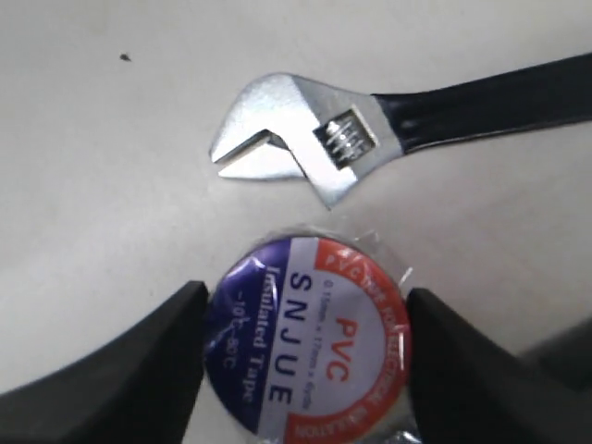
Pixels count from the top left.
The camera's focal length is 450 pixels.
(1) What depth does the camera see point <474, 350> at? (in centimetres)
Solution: 9 centimetres
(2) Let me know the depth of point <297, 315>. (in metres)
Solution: 0.10 metres
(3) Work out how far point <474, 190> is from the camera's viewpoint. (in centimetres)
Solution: 16 centimetres
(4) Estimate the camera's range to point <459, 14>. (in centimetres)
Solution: 16 centimetres
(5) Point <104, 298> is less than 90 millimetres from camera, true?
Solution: no
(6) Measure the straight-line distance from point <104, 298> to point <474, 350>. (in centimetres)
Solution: 12 centimetres
